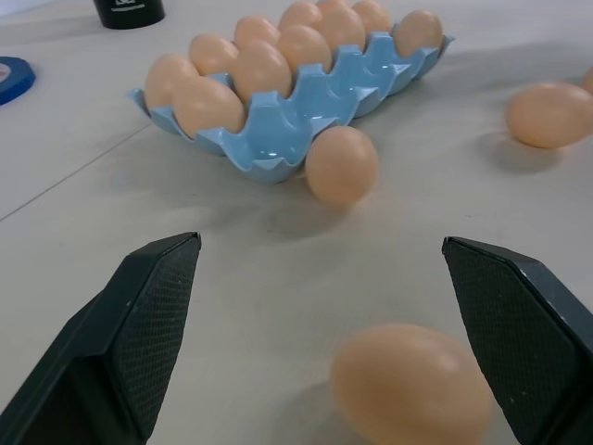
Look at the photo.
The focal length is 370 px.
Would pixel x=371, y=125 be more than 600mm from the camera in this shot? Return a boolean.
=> false
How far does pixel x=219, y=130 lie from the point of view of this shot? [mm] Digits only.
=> 202
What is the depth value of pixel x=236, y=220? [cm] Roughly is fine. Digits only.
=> 20
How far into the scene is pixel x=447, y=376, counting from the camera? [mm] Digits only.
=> 97
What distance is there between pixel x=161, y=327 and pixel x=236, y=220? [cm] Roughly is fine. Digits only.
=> 13
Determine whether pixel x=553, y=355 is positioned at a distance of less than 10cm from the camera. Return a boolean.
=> true
